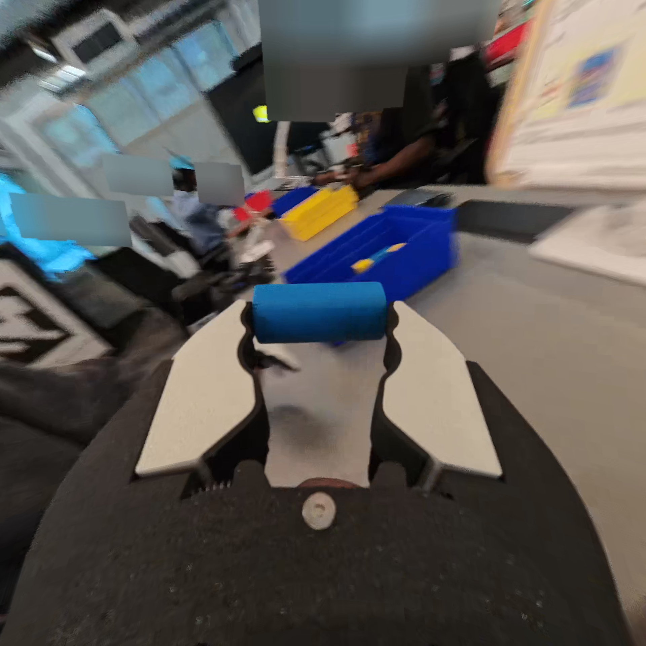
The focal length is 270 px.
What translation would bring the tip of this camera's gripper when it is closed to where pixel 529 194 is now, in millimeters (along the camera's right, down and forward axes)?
(424, -253, 413)

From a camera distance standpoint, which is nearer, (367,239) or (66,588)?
(66,588)

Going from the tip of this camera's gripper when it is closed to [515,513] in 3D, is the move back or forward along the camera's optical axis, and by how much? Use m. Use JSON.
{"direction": "back", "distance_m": 0.091}

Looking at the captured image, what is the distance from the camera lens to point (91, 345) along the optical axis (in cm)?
65.1

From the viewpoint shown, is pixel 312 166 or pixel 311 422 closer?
pixel 311 422

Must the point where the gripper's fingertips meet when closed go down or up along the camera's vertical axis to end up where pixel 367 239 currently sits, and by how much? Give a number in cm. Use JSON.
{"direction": "up", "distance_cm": 18.4}

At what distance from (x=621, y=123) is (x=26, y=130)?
5.74 metres

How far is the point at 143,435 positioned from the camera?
0.216 feet

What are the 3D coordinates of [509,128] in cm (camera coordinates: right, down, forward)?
(25.4, -26.4, 36.9)

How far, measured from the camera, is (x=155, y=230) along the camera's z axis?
5.693ft

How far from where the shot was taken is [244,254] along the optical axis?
59.34 inches

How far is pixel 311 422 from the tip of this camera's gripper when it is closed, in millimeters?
289

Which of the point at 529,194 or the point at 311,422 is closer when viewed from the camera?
the point at 311,422

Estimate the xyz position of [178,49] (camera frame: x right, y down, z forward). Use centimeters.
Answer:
(-198.7, -374.6, 371.8)

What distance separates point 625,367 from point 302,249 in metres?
0.95

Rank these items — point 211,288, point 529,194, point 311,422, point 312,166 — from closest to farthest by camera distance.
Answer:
point 211,288 < point 311,422 < point 529,194 < point 312,166

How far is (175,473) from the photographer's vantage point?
0.193ft

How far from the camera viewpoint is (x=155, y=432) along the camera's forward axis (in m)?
0.07

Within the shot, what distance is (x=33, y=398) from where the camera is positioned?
0.35 m

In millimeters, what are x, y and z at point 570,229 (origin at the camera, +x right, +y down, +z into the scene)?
(385, -146, 423)

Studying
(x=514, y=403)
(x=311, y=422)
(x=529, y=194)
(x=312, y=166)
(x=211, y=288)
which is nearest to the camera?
(x=514, y=403)

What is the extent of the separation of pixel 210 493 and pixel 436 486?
0.05 metres

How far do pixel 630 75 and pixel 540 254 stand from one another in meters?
0.21

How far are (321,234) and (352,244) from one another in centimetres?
53.3

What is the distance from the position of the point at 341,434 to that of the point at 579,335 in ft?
0.98

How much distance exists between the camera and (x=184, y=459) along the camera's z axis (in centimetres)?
6.1

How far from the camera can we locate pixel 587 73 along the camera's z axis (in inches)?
11.17
